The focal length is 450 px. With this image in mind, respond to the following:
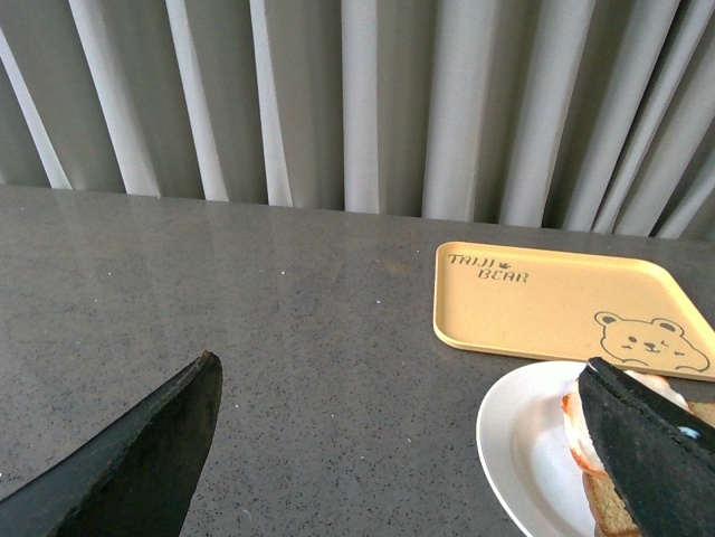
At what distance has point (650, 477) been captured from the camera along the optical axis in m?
0.079

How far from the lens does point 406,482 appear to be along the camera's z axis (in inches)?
13.40

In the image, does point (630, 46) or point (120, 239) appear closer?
point (630, 46)

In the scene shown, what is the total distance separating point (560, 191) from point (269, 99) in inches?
18.37

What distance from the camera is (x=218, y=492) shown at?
1.072 ft

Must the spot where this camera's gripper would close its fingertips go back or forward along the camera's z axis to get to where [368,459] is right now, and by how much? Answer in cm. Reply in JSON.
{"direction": "forward", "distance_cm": 25.4}

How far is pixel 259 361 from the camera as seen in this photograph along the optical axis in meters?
0.445

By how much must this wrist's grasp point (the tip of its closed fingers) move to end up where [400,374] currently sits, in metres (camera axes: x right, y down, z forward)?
(0.033, 0.076, 0.332)

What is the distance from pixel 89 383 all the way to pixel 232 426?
0.507 ft

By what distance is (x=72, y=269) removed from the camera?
1.943ft

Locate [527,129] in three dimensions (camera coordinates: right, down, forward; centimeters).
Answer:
(24.4, -20.7, 63.4)

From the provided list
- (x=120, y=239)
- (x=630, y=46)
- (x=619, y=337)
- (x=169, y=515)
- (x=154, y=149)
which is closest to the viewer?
(x=169, y=515)

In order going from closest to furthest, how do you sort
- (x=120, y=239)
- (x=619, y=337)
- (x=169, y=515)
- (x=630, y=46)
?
(x=169, y=515), (x=619, y=337), (x=630, y=46), (x=120, y=239)

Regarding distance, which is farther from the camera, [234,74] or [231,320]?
[234,74]

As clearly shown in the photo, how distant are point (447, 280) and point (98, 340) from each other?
410 millimetres

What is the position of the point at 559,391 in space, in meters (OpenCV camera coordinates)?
(0.180, 0.104, 0.395)

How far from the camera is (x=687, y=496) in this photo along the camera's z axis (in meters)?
0.071

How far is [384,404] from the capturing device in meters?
0.403

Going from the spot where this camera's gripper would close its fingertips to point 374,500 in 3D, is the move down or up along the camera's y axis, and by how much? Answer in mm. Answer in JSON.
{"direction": "down", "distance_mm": 145}

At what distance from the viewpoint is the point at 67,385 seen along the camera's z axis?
0.416 metres

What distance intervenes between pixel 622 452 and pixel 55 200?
0.924 meters

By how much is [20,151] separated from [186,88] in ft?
1.276

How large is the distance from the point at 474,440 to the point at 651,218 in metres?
0.509

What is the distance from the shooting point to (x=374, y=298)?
0.541 m

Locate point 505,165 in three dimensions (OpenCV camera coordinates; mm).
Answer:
(233, -171, 699)

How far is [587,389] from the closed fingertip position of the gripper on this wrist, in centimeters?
4.2

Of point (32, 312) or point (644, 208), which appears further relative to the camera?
point (644, 208)
